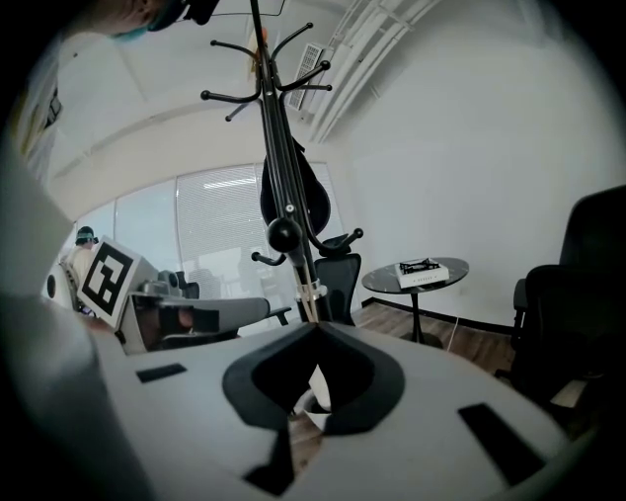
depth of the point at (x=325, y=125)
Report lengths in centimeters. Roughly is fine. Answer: 174 centimeters
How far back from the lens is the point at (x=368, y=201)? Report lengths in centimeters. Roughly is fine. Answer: 192 centimeters
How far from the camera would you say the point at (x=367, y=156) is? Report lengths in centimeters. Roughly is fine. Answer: 172 centimeters
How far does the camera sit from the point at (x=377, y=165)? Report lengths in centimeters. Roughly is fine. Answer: 162 centimeters
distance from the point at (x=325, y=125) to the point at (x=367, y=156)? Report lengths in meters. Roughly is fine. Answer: 0.77 meters
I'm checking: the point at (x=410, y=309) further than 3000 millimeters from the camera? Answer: no
